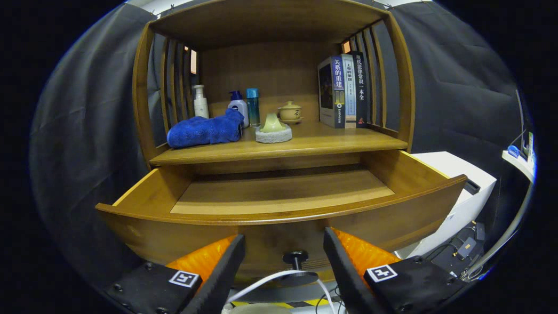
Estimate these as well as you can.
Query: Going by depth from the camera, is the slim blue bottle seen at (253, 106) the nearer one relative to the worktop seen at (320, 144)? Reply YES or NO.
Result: NO
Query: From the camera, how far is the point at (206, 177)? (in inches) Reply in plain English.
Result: The z-distance from the camera to the point at (206, 177) is 18.9 in.
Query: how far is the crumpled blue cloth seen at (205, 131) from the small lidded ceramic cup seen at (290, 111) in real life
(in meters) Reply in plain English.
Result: The small lidded ceramic cup seen at (290, 111) and the crumpled blue cloth seen at (205, 131) sit about 0.293 m from each other.
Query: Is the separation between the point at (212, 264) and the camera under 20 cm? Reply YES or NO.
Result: YES
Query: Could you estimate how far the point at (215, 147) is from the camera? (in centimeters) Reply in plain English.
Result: Looking through the camera, the point at (215, 147) is about 35.6 cm away.
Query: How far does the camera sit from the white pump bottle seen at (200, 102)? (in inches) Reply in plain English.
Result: Relative to the camera, the white pump bottle seen at (200, 102) sits at a depth of 20.2 in.
